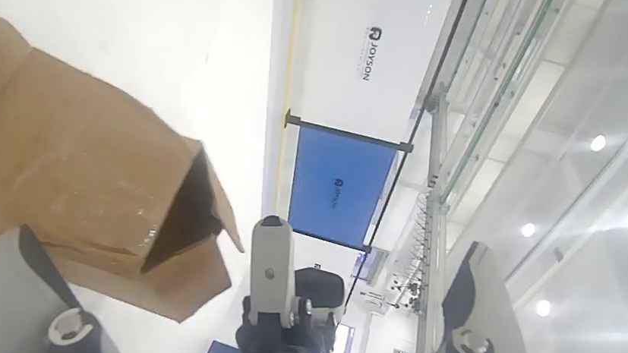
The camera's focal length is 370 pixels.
object width the panel itself seen at <339, 174>: 0.9 meters
range to the panel itself seen at <339, 174>: 3.8 meters
